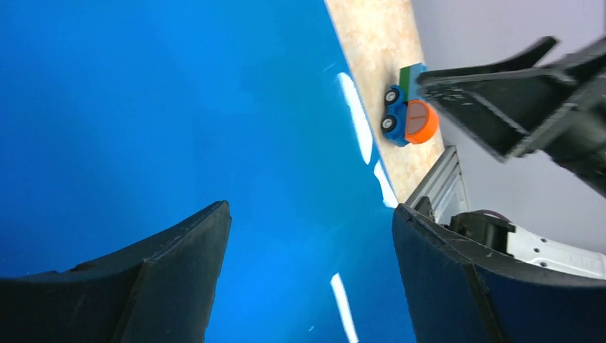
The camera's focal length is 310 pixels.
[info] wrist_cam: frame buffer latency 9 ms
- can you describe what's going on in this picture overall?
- a large, shiny flat panel takes up most of the view, with dark gripper fingers poking in along the bottom edge. off to the upper right there's a small wheeled toy on a pale speckled surface, next to some blurry black mechanical parts and a plain light wall.
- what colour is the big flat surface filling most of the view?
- it's a bright blue.
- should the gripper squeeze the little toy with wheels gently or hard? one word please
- gently
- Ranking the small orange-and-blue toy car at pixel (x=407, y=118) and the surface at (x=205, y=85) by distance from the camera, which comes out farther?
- The small orange-and-blue toy car at pixel (x=407, y=118)
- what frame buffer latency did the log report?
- 9 ms
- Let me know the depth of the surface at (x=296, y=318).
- 33.9 centimeters
